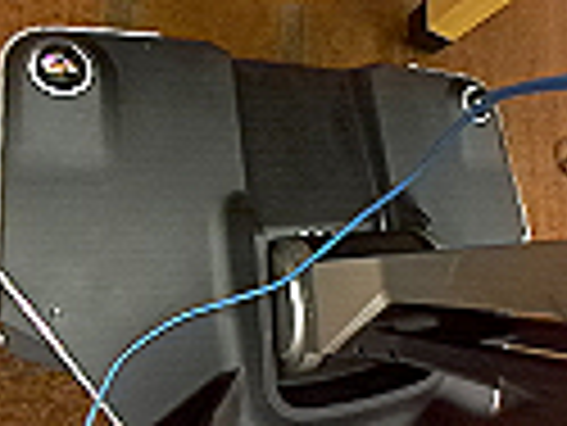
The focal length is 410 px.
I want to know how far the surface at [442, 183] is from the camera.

About 0.550 m

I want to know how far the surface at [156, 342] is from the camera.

About 0.399 m

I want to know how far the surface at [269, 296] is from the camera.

About 0.384 m

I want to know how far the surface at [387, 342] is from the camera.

About 0.285 m

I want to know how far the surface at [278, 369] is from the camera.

About 0.409 m

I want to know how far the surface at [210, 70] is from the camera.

About 0.463 m

